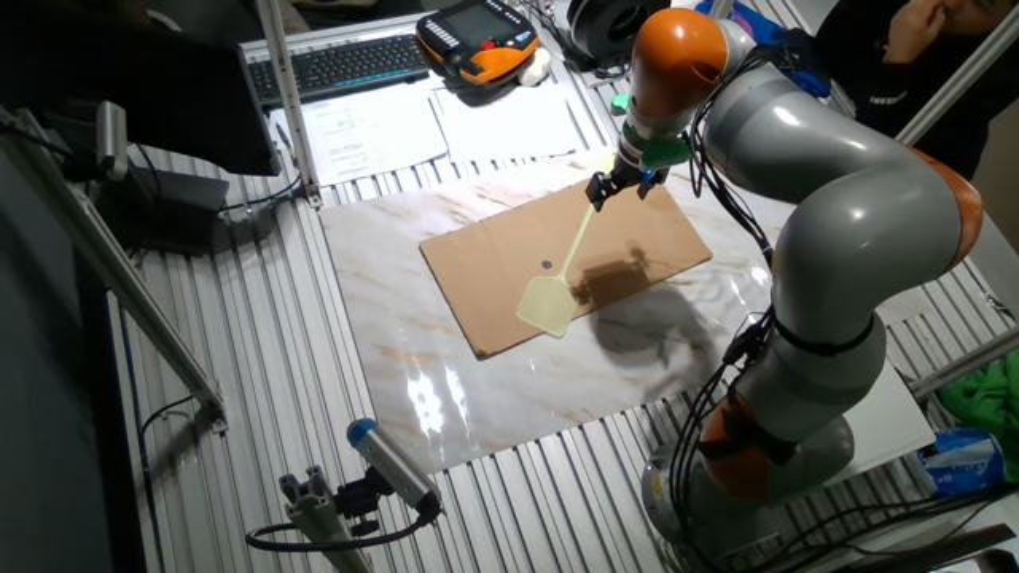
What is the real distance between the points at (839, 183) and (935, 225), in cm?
9.7
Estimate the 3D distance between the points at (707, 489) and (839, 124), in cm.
51.0
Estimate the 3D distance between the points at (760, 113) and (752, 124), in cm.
1.5
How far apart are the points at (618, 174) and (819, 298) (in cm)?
55.4
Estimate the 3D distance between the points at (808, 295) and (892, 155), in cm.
18.6
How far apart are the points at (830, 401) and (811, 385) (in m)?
0.033
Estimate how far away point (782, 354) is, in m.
0.870
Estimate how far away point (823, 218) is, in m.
0.720
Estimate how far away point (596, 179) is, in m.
1.248
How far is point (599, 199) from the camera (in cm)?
129.9
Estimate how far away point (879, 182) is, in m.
0.734
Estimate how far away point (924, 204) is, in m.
0.713
